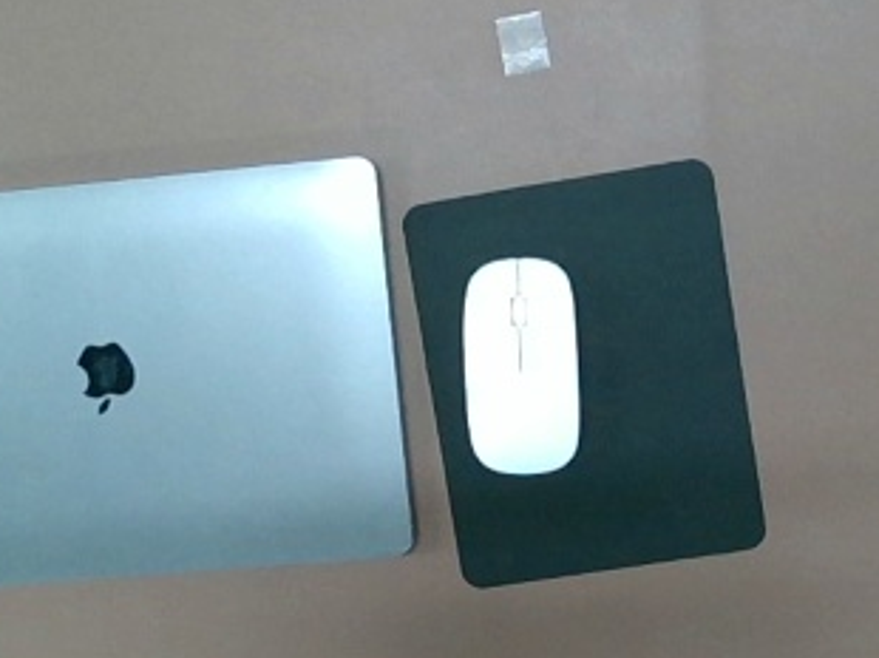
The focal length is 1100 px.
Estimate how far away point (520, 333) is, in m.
0.567
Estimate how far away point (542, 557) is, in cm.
58.4
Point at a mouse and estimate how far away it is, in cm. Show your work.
Position in the image: (525, 367)
Edge pixels: (521, 259), (521, 475)
Size in the image = 475 - 259 = 216 px
Actual size ≈ 11.2 cm
Distance from the camera = focal length * actual size / size in the image = 1100 * 11.2 / 216 = 57.0 cm
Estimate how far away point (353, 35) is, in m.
0.568
